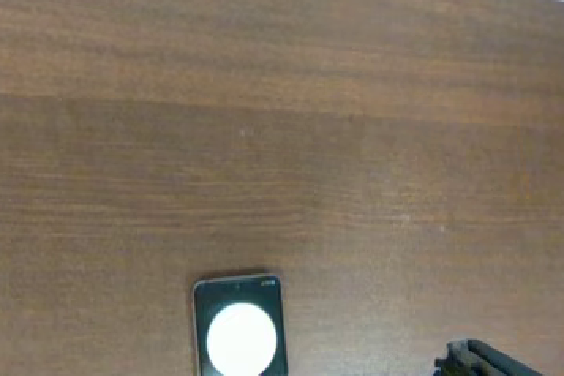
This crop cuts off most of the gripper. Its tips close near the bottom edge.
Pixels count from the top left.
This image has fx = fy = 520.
<question>if the hand moves 50 centimeters straight ahead, does it still fall short of the phone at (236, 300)
Return a boolean.</question>
<answer>False</answer>
<question>Looking at the image, does the phone sit to the right of the end effector? Return a boolean.</question>
<answer>True</answer>
